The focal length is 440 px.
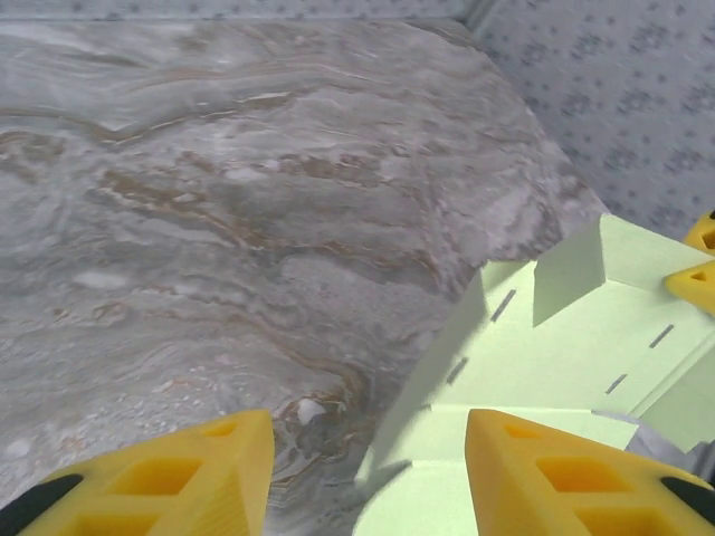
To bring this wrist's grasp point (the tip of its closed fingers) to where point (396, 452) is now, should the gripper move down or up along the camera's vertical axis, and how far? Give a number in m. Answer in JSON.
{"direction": "down", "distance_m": 0.071}

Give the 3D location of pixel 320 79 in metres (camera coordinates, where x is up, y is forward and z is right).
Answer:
(0.225, 0.519, -0.051)

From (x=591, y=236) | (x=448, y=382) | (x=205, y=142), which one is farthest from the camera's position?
(x=205, y=142)

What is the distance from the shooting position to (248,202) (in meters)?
0.398

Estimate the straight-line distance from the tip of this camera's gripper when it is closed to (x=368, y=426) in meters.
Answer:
0.274

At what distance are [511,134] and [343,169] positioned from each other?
319 millimetres

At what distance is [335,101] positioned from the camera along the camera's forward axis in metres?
0.515

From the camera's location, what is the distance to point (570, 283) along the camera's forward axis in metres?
0.186

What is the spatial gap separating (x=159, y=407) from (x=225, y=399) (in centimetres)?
4.3

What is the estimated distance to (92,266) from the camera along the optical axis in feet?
1.032

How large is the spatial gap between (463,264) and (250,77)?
0.307 metres

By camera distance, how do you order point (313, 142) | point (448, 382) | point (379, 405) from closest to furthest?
point (448, 382), point (379, 405), point (313, 142)

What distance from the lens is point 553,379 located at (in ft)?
0.891

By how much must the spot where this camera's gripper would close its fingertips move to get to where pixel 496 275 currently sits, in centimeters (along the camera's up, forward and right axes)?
(3.2, 10.9, 6.0)

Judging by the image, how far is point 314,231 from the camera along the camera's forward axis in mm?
416

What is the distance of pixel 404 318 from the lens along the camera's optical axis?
414 millimetres

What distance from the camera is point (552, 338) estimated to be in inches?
9.69

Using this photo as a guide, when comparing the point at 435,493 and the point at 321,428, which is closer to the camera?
the point at 435,493

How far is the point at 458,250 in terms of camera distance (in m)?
0.489

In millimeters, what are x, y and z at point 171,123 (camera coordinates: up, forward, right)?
(133, 400, -176)

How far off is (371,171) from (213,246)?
0.662 feet

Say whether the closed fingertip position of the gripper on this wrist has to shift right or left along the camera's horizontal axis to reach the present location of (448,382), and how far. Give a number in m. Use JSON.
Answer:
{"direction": "right", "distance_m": 0.044}

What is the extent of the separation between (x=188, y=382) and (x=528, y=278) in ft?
0.781

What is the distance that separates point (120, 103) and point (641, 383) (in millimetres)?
478

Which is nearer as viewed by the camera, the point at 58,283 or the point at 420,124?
the point at 58,283

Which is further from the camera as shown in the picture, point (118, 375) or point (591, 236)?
point (118, 375)

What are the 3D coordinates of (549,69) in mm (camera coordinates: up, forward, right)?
(338, 739, 316)
